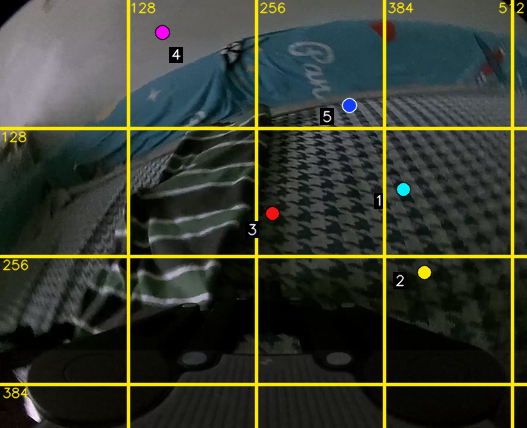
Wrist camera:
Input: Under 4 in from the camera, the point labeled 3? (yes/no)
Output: no
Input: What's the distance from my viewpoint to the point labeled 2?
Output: 5.5 in
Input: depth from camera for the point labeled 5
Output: 14.7 in
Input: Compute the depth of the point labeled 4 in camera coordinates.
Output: 16.5 in
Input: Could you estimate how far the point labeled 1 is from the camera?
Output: 8.0 in
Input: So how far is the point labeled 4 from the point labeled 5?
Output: 19.0 in
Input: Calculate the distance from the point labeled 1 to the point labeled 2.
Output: 3.7 in
